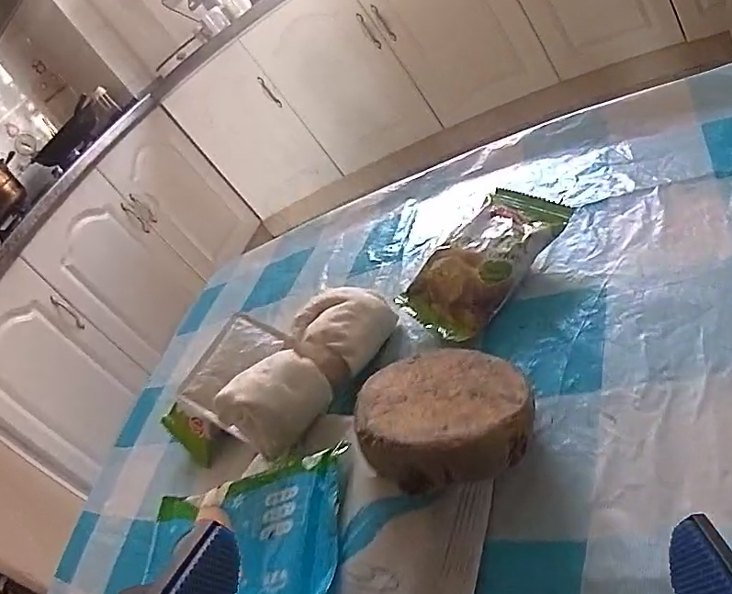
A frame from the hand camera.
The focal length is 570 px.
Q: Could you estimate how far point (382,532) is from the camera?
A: 17 centimeters
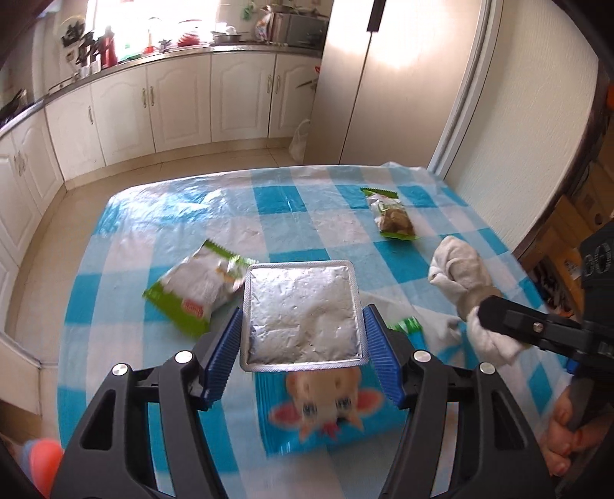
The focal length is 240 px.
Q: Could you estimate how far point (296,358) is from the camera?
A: 11 centimeters
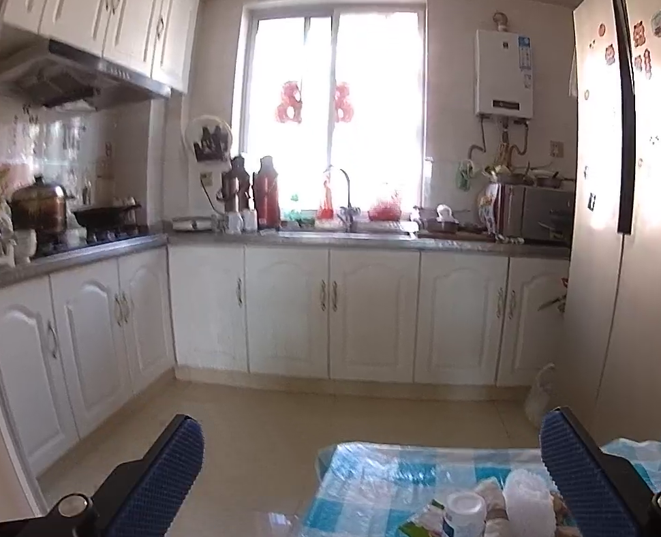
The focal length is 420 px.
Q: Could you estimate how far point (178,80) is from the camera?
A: 215 centimeters
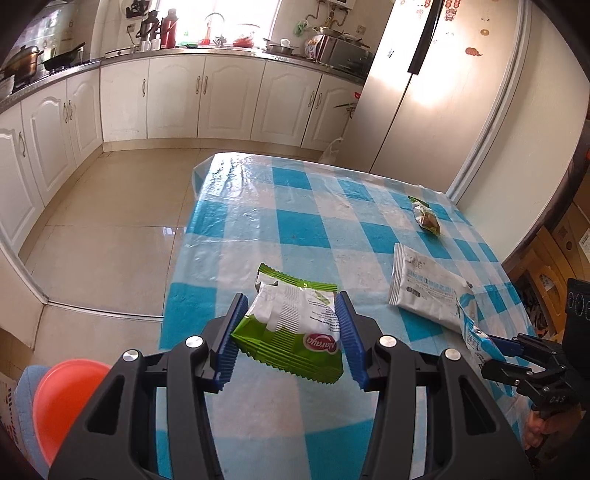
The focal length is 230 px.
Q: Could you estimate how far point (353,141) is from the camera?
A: 122 centimeters
